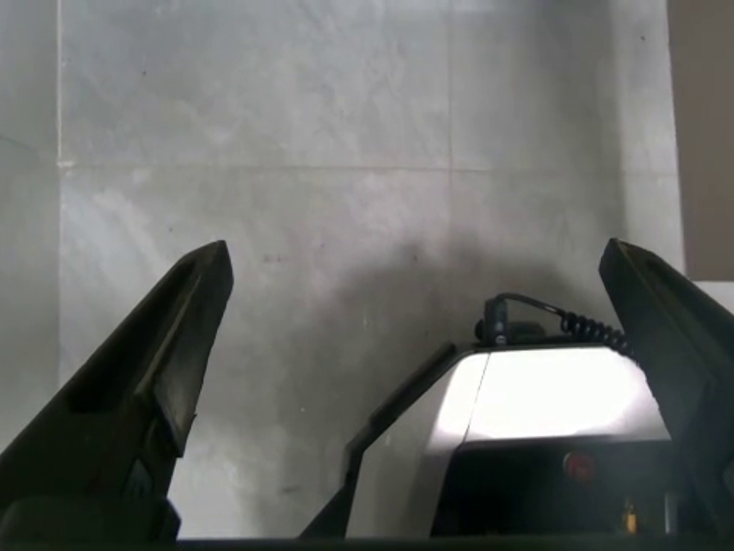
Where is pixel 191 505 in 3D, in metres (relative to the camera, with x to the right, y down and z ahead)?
(-0.256, 0.337, 0.729)

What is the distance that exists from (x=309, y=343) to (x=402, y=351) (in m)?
0.135

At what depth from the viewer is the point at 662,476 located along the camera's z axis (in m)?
0.483

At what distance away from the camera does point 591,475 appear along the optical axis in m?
0.483

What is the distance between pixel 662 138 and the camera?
717 mm

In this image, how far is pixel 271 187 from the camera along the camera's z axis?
70.8cm

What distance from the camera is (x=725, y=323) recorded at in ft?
0.321

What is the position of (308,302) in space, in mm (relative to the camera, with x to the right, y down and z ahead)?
(-84, 39, 715)

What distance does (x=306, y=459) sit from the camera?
2.389 feet

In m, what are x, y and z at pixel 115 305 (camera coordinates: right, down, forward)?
(-0.357, 0.043, 0.716)

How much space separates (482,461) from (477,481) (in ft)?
0.075

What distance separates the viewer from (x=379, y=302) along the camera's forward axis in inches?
28.23

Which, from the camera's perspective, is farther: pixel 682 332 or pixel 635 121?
pixel 635 121

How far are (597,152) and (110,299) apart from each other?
0.729 metres

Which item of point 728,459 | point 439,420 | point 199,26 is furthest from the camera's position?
point 199,26

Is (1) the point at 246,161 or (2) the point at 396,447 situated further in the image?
(1) the point at 246,161

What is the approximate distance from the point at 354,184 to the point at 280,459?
0.412m

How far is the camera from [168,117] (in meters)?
0.704

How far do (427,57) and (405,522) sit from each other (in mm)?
588

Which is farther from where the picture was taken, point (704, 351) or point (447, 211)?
point (447, 211)

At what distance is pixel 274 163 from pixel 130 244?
23.4 centimetres

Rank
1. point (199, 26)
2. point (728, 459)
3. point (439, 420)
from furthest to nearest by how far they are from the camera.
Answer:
point (199, 26) > point (439, 420) > point (728, 459)

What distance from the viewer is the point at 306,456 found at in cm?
72.8
